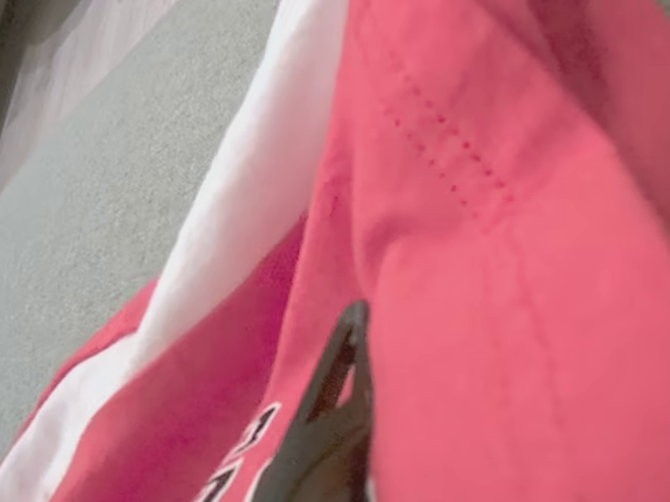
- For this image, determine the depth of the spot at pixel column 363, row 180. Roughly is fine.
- 10 cm
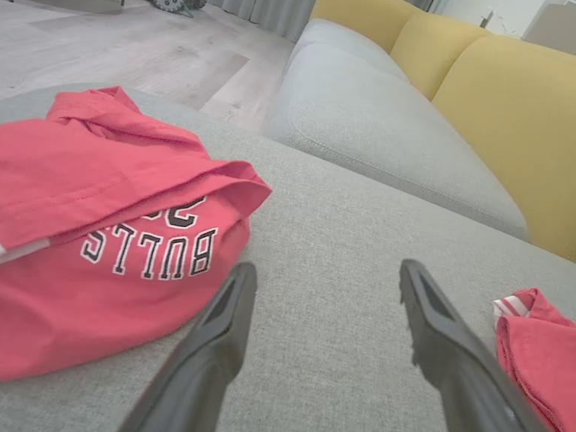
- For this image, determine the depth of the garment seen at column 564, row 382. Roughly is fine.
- 22 cm
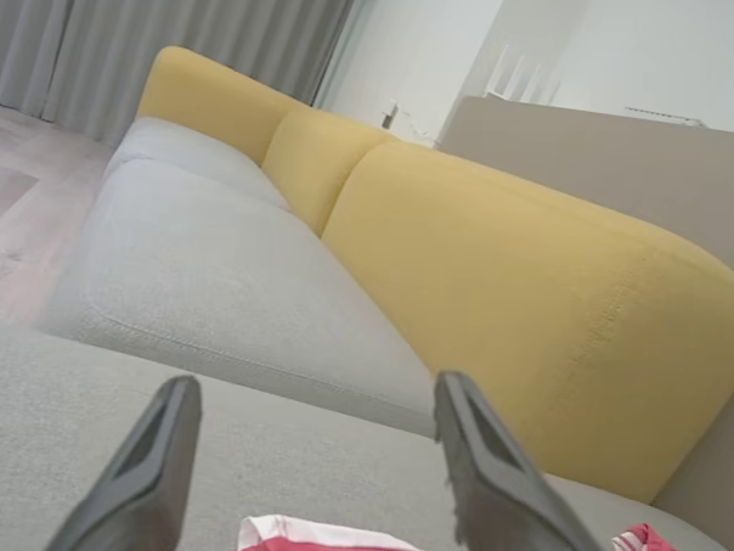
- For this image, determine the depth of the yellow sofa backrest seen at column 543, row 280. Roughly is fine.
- 88 cm
